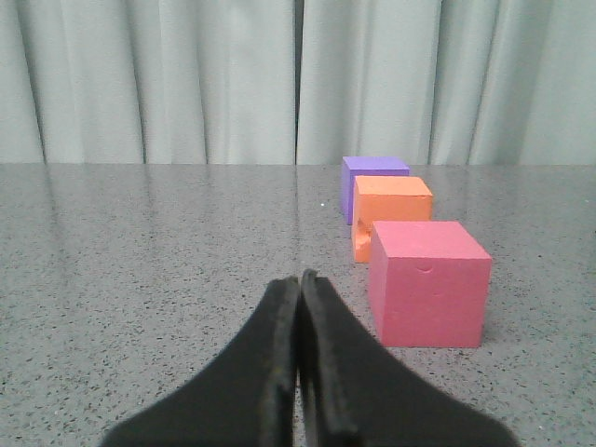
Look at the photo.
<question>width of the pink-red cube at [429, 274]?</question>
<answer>Something like 0.077 m.</answer>
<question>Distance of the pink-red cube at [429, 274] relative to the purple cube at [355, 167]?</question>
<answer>Somewhere around 0.216 m.</answer>
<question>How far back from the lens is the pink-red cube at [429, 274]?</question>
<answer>The pink-red cube at [429, 274] sits about 0.263 m away.</answer>
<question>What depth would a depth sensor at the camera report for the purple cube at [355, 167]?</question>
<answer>About 0.464 m from the camera.</answer>
